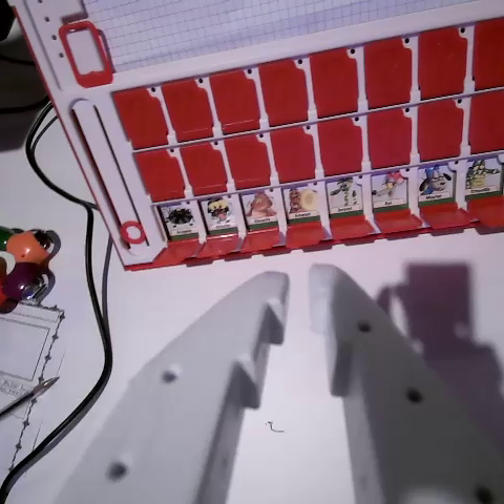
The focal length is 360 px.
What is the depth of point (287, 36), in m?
0.212
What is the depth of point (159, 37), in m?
0.215
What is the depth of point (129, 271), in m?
0.299
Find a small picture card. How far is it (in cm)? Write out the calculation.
Position in the image: (344, 191)
Endpoints: (342, 177), (347, 216)
Apparent size = √((347 − 342)² + (216 − 177)²) = 39 px
Real size ≈ 3.0 cm
Distance from the camera = focal length × real size / apparent size = 360 × 3.0 / 39 = 27.7 cm
